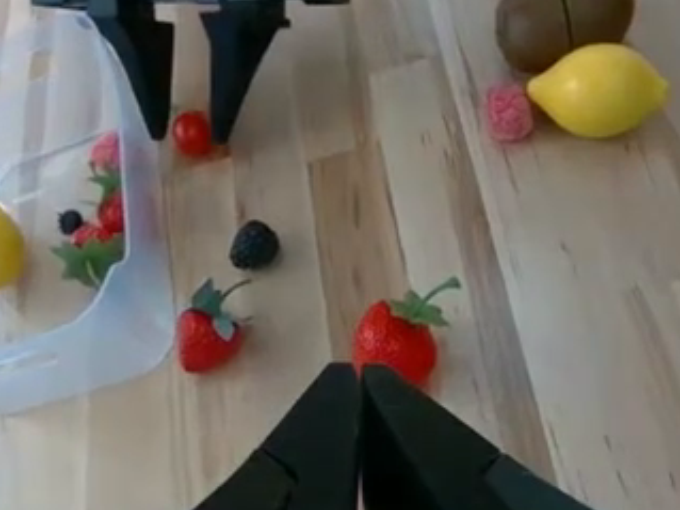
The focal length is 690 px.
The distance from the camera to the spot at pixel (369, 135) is 380 mm.
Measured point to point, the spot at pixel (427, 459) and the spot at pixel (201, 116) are 352 mm apart.
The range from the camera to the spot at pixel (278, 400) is 323 mm.
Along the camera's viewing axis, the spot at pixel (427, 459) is 73 mm out.
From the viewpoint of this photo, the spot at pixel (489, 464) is 72 mm away.
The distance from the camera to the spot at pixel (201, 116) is 398 mm.
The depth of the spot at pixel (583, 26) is 339 mm.
